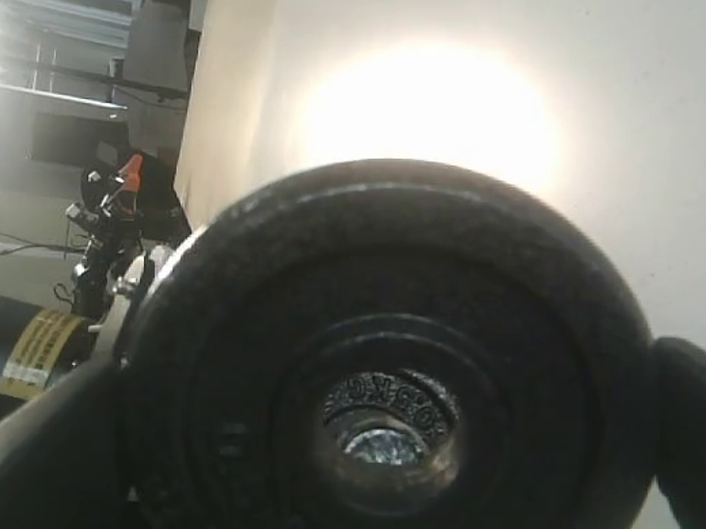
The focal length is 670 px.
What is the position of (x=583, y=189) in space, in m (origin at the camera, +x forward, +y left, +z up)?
(0.312, -0.108, 0.035)

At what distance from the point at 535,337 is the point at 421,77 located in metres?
0.445

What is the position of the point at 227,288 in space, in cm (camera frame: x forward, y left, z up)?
(8.9, 1.7, -0.3)

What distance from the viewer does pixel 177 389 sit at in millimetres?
92

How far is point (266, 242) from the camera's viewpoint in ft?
0.290

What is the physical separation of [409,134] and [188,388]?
17.23 inches

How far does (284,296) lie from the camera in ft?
0.294

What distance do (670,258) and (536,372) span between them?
19.2 centimetres

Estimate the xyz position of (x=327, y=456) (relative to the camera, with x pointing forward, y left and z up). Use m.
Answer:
(0.094, 0.003, -0.027)

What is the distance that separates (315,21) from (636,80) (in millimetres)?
615

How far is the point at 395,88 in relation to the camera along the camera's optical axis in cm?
55.0

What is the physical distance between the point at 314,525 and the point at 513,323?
0.037 metres

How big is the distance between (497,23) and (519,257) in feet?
1.209

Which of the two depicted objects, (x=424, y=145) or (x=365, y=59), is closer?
(x=424, y=145)

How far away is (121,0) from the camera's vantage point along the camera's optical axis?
3.529 metres

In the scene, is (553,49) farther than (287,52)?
No

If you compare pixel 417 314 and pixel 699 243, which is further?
pixel 699 243

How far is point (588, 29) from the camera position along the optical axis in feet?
1.088

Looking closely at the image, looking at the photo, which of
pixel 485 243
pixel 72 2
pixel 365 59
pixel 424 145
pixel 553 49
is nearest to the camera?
pixel 485 243

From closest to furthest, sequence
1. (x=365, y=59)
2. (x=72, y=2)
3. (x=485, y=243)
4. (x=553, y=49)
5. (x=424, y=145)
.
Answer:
(x=485, y=243) → (x=553, y=49) → (x=424, y=145) → (x=365, y=59) → (x=72, y=2)

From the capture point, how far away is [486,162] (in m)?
0.397

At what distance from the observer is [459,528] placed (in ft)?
0.241

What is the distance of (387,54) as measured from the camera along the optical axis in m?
0.579
